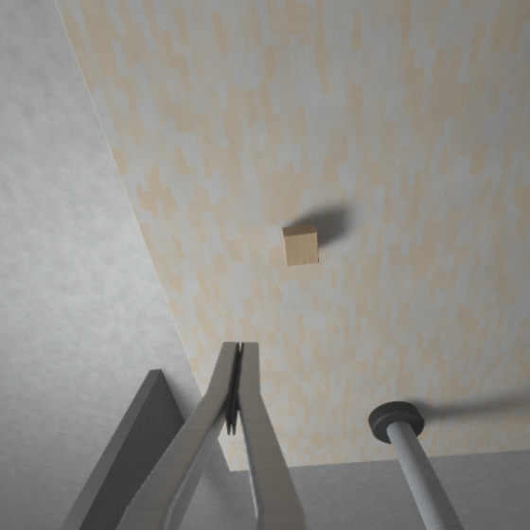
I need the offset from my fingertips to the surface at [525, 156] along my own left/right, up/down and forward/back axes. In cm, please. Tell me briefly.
29.2 cm right, 8.6 cm up and 19.9 cm forward to get there.
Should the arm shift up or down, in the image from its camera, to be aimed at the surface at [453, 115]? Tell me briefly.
Shift up.
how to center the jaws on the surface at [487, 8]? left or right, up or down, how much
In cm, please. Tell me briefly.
Just 20.7 cm right and 20.7 cm up.
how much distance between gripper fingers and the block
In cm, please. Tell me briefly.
About 16.5 cm.
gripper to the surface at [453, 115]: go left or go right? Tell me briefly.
It's right for the surface at [453, 115].
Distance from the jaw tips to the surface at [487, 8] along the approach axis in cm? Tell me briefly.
20.4 cm along the approach axis.
